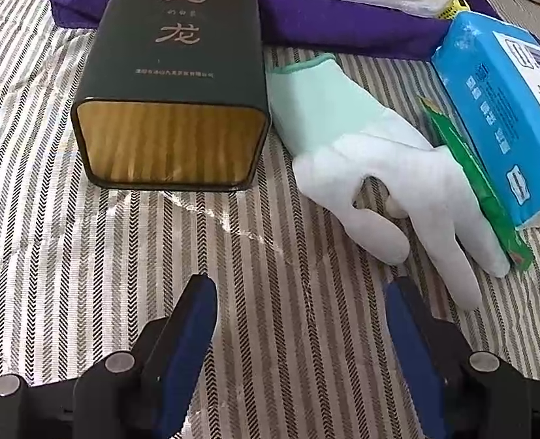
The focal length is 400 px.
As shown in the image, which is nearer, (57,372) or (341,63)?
(57,372)

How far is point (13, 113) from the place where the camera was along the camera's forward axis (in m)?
0.195

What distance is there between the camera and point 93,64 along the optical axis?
0.141 metres

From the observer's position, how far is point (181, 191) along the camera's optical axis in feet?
0.636

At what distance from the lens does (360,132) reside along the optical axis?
0.227m

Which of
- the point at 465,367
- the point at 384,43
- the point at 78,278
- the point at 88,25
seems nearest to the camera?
the point at 465,367

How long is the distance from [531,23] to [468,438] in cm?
56.6

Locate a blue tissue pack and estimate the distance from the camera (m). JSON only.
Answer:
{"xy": [518, 108], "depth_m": 0.205}

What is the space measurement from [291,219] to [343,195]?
1.17 inches

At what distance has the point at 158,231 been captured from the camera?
7.20 inches

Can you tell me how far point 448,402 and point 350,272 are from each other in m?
0.124

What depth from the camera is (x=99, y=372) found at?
2.99 inches

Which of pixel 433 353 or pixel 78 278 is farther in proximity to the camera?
pixel 78 278

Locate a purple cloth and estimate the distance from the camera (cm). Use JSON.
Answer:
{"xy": [319, 25], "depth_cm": 24.4}

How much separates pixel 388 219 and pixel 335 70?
0.370ft

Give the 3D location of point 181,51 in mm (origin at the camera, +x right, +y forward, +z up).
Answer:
(-37, 151, 67)

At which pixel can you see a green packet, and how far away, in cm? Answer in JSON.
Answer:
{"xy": [478, 187], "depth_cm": 20.1}

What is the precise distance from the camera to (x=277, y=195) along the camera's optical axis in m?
0.205

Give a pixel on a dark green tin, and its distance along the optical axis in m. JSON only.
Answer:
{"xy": [172, 82], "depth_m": 0.143}

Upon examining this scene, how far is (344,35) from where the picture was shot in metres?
0.252

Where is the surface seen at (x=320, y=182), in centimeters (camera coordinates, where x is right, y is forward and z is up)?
(2.5, 19.7, 1.8)
